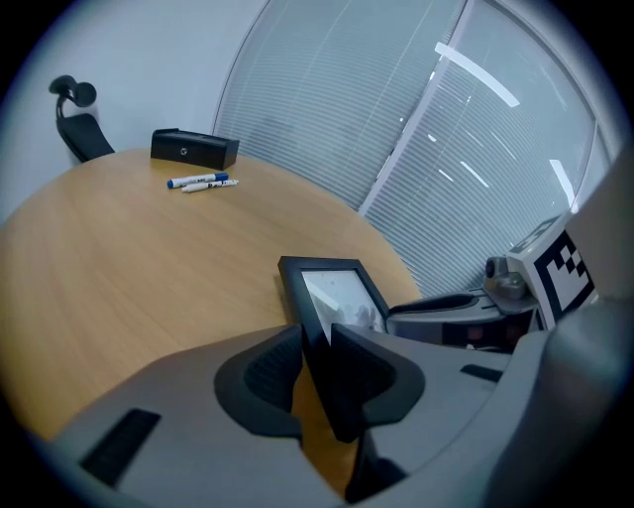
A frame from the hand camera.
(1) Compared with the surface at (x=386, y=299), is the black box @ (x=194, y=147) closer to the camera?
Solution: No
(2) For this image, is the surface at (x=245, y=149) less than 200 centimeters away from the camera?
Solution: Yes
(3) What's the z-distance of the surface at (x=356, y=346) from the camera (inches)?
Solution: 2.9
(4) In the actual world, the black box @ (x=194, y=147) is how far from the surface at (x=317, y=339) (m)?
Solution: 0.517
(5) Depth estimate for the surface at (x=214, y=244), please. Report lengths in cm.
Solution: 16.8
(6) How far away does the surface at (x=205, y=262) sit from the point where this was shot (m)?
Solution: 0.144
